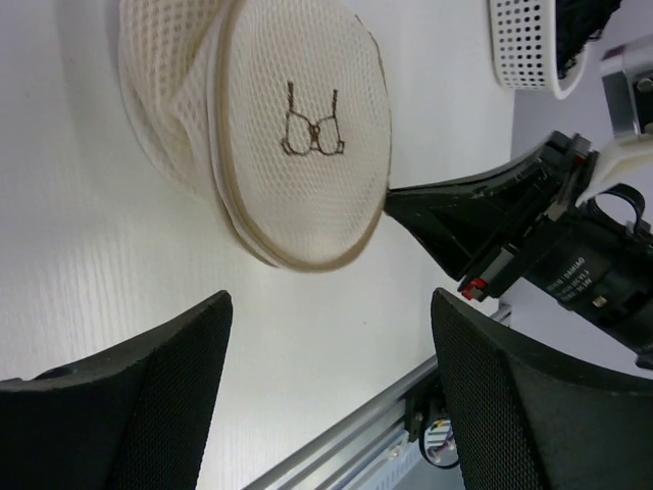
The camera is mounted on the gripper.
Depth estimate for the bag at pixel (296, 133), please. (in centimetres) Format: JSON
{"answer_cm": 21.0}

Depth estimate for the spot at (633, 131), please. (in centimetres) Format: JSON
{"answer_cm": 17.7}

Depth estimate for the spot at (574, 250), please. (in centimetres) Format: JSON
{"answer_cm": 21.1}

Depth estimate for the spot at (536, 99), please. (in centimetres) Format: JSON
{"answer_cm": 70.9}

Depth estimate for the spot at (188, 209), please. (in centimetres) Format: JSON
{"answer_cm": 24.3}

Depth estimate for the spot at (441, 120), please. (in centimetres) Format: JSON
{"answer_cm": 47.9}

